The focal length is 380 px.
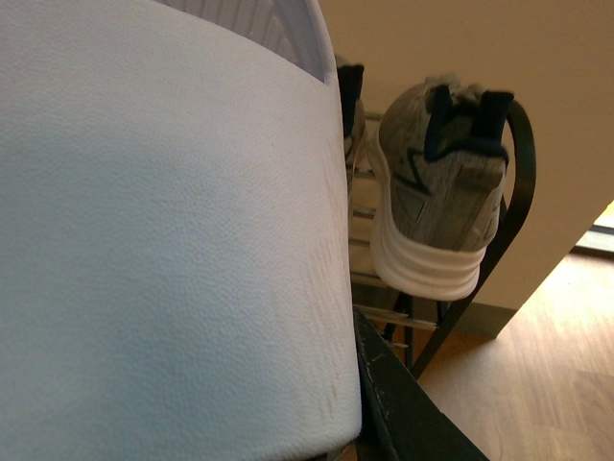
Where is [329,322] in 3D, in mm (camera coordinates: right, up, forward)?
(4, -16, 72)

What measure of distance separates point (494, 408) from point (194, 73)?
77.9 cm

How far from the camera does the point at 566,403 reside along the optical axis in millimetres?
690

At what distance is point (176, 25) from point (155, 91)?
0.044 feet

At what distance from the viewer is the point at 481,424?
65.2cm

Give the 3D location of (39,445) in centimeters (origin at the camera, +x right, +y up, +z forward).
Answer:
(-3.7, -2.9, 5.2)

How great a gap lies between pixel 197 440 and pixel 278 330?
1.9 centimetres

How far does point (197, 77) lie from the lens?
64 mm

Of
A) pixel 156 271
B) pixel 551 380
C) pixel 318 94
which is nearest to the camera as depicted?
pixel 156 271

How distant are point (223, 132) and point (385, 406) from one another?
0.177 feet

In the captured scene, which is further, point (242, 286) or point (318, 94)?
point (318, 94)

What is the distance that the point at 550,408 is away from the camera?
681mm

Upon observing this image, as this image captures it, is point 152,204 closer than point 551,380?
Yes

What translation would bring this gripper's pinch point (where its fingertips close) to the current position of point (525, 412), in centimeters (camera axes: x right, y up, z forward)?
(38.0, -29.3, 57.3)

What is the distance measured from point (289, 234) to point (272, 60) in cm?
3.5

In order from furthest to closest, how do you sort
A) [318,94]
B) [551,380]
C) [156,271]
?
[551,380] → [318,94] → [156,271]

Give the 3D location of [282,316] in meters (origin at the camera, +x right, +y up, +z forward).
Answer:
(-0.004, -0.013, 0.063)

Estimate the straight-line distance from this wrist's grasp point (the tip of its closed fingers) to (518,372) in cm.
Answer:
77.8

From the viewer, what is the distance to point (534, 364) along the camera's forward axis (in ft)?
2.424

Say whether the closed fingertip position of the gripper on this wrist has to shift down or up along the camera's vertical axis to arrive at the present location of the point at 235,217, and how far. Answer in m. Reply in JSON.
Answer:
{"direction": "up", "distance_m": 0.025}

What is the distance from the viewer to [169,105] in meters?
0.061

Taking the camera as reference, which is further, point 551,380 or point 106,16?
point 551,380

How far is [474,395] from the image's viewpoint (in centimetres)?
68.7

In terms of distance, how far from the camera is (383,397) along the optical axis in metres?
0.067

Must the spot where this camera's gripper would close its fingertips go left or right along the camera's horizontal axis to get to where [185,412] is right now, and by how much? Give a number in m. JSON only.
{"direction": "left", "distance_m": 0.025}

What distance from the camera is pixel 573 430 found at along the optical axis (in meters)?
0.658

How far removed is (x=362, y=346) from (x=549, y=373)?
2.725 ft
